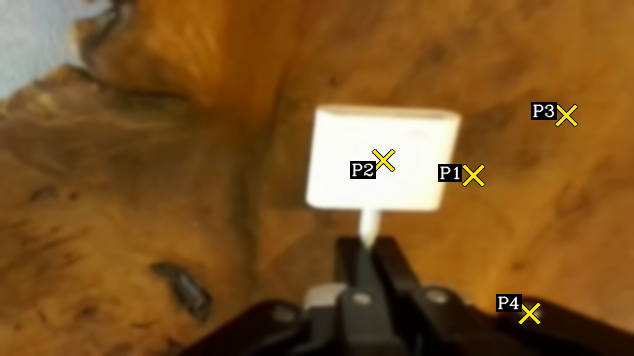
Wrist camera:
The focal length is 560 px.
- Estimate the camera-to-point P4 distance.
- Roughly 123 mm.
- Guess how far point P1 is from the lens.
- It's 191 mm away.
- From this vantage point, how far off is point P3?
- 188 mm.
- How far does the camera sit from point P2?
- Its depth is about 142 mm.
